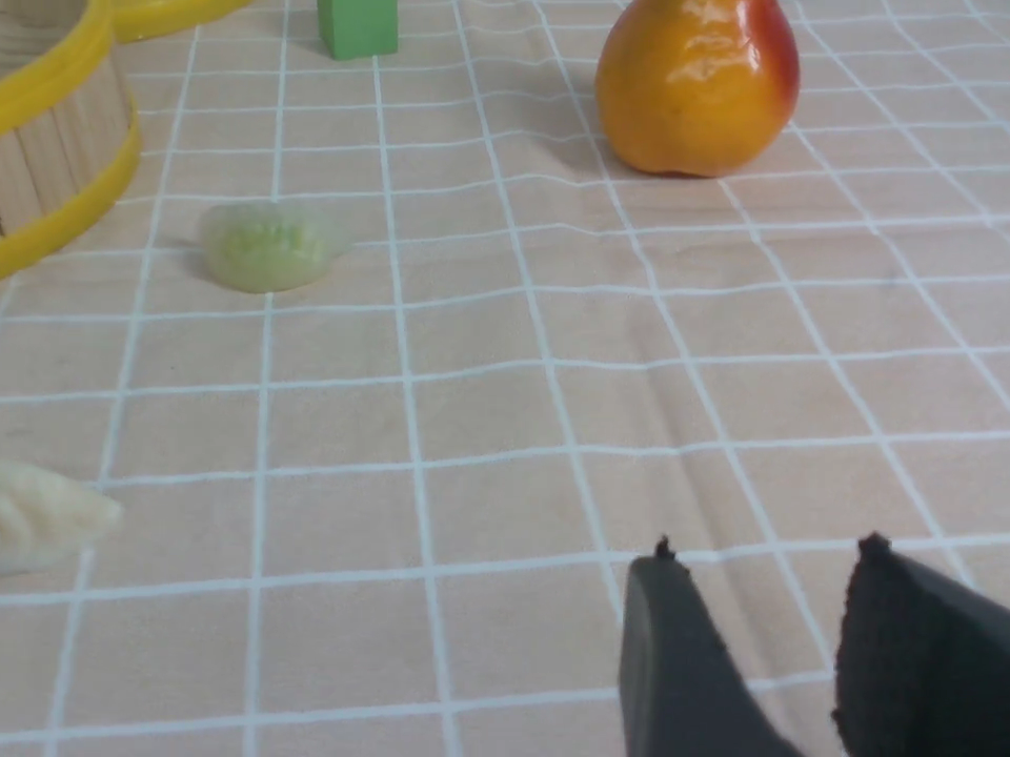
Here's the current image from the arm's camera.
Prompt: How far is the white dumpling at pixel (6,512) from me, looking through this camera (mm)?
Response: Its depth is about 265 mm.

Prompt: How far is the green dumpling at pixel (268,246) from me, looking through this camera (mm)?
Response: Its depth is about 354 mm.

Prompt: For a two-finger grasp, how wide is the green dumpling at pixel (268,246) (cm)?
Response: Best guess: 3.4 cm.

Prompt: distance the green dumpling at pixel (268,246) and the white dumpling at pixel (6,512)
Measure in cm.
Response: I get 14.0 cm.

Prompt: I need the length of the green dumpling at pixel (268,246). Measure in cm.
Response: 5.7 cm end to end.

